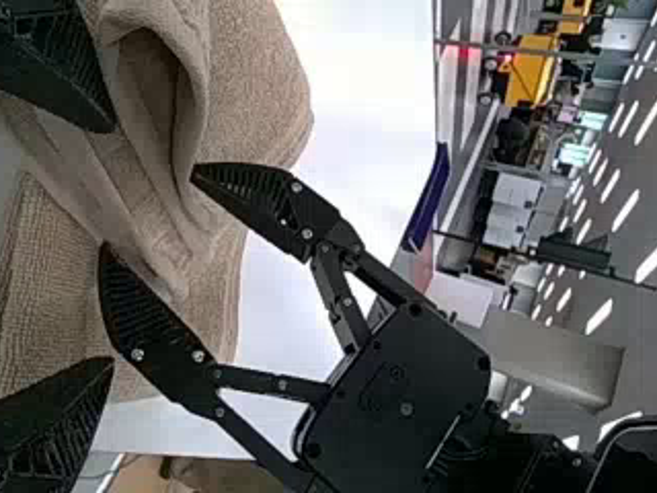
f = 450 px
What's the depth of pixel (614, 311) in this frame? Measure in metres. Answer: approx. 6.298 m
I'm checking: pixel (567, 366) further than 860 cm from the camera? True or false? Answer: false
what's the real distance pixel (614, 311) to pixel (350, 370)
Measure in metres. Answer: approx. 7.251 m
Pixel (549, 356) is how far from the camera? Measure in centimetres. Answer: approx. 625.3 cm
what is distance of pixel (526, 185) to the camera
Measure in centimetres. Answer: approx. 800.6 cm
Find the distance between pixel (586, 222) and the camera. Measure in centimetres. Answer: approx. 791.3 cm
